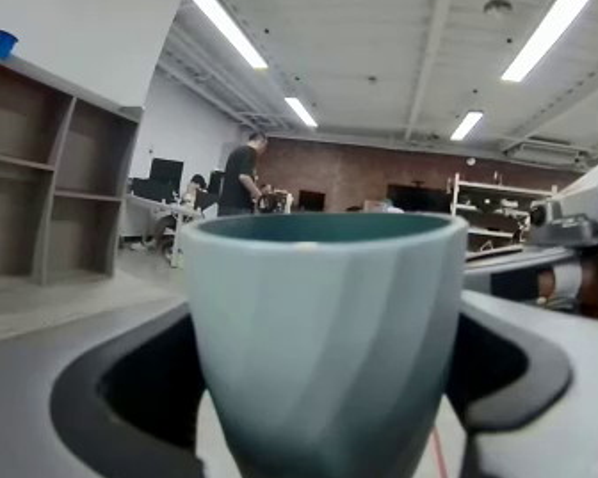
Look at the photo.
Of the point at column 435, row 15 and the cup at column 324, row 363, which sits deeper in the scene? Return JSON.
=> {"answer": "point at column 435, row 15"}
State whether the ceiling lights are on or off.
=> they are on
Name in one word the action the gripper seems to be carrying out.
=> grasping
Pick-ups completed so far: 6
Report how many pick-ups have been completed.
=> 6 pick-ups
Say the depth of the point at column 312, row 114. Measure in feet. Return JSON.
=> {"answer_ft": 14.1}
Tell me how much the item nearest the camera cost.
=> The photo doesn't show what it cost, so I can't tell.
